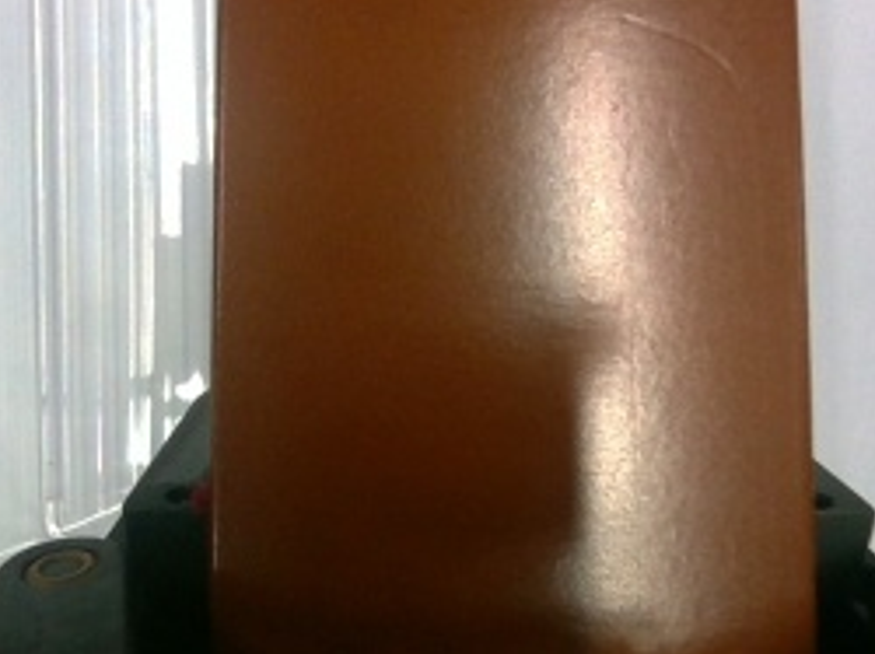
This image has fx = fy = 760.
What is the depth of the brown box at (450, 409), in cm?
6.9
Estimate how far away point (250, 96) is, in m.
0.068
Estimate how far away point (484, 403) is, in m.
0.067
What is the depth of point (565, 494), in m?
0.067
